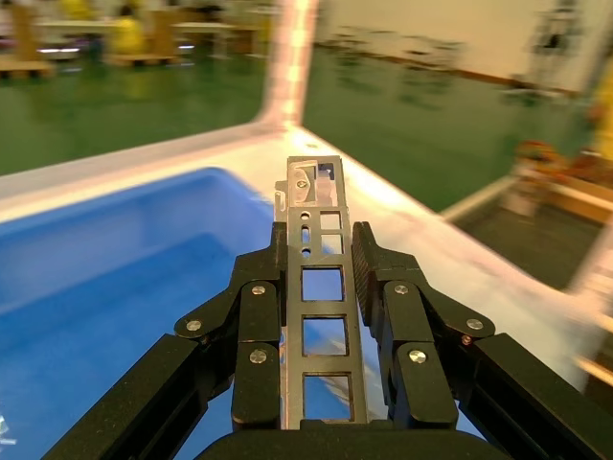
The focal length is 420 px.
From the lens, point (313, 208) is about 16.8 cm away.
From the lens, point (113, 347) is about 29.8 cm away.
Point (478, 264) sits 49.5 cm from the camera.
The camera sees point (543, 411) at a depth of 8.3 cm.
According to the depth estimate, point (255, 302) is 11.4 cm from the camera.
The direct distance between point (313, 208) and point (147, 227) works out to 24.5 cm.
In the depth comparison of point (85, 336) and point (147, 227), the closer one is point (85, 336).
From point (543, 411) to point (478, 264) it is 44.1 cm.
